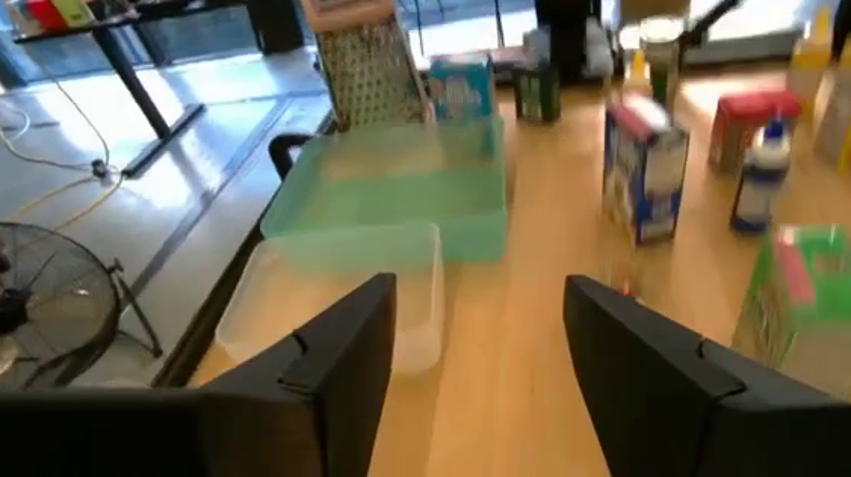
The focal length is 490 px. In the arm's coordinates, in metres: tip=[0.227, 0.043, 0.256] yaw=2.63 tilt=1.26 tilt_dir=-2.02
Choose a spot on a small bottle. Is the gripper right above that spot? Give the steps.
Small bottle: at (770, 151)
Spot straight below the gripper: below the picture
Error right in the picture: about 0.240 m
Error up in the picture: about 0.273 m
Picture right, in the arm's axes = (cos(yaw), sin(yaw)) = (cos(2.63), sin(2.63)) = (-0.872, 0.490)
Picture up, in the arm's axes = (-sin(yaw), cos(yaw)) = (-0.490, -0.872)
Move = error right * picture right + error up * picture up = 0.240 * (-0.872, 0.490) + 0.273 * (-0.490, -0.872) = (-0.343, -0.120) m
Goal = tip + move = (0.227, 0.043) + (-0.343, -0.120) = (-0.116, -0.077) m
Distance to move = sqrt((-0.343)^2 + (-0.120)^2) = 0.363 m
Lined up (within 0.02 m)? 0.363 >= 0.02, so no
